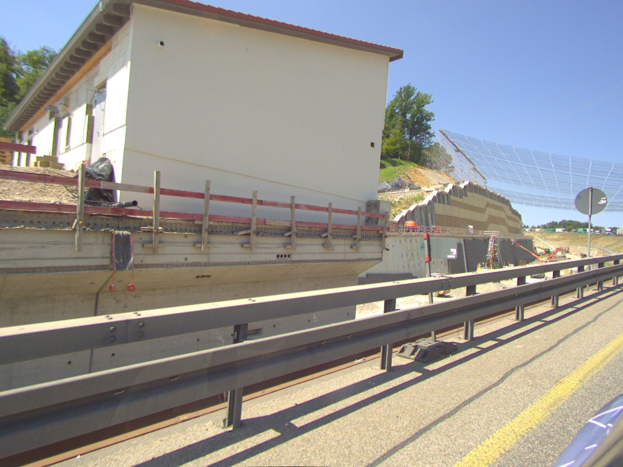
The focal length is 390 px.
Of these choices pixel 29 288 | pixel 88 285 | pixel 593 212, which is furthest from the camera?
pixel 593 212

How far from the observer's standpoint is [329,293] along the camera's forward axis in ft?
48.6

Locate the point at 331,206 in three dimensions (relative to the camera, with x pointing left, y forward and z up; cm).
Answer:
(-70, 1374, 93)

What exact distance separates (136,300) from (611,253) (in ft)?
43.0

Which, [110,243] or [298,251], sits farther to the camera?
[298,251]

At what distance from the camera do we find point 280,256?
11608 millimetres

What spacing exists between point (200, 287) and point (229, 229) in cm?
197

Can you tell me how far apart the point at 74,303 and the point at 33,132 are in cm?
1360

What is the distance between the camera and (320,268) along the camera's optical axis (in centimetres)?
1343

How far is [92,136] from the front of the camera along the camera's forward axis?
11.2 metres

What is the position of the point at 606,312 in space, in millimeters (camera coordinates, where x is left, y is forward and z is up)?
(-5650, 7767, -1458)

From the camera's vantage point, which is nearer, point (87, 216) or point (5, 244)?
point (5, 244)

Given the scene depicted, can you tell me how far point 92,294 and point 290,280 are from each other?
20.7ft

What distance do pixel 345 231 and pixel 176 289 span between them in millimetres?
6072

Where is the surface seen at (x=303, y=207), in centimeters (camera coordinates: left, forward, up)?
(26, 1202, 79)

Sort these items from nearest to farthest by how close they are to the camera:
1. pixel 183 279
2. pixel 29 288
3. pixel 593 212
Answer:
pixel 29 288 < pixel 183 279 < pixel 593 212

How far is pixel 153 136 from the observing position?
9230 mm

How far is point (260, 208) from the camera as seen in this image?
462 inches

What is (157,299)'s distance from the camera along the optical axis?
10.0 m

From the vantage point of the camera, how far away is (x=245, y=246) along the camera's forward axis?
10614 mm

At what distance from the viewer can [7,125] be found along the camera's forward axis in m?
21.1

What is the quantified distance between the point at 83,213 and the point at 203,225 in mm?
2779

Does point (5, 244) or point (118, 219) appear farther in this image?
point (118, 219)
